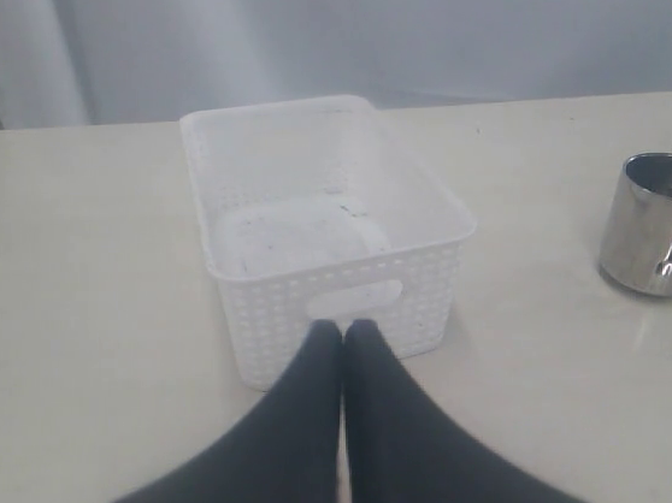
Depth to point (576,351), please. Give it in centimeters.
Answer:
37.0
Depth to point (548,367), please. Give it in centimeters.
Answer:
36.0
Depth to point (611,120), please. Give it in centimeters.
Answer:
64.6
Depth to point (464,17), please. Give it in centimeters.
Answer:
81.6
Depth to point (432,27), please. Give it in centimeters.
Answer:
81.6
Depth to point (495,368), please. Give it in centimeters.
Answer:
36.0
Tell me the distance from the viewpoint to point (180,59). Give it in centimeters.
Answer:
78.1
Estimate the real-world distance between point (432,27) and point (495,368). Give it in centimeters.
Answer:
59.9
